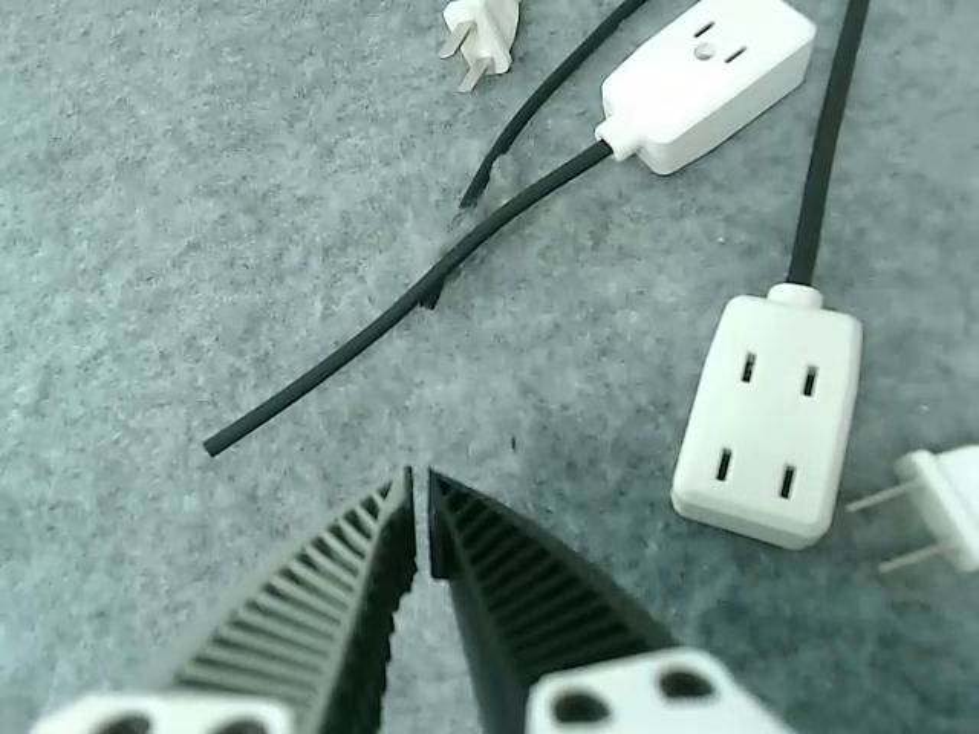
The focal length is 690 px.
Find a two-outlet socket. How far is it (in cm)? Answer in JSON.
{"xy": [773, 416], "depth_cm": 14.0}
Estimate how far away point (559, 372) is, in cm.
17.7
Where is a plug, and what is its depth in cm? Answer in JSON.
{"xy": [932, 511], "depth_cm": 13.8}
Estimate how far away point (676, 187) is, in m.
0.189
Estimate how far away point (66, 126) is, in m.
0.267
